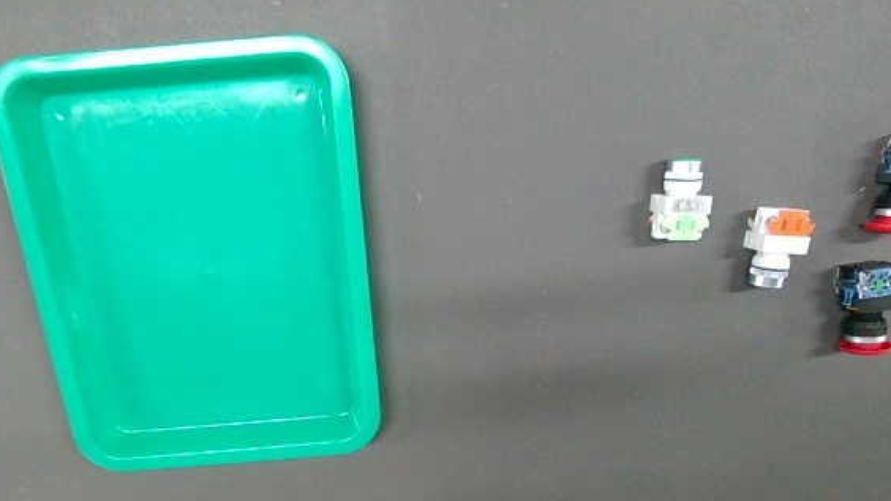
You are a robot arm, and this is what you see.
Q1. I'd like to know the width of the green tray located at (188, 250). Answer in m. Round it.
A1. Around 0.27 m.

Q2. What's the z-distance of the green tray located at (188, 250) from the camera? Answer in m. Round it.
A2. Around 0.50 m.

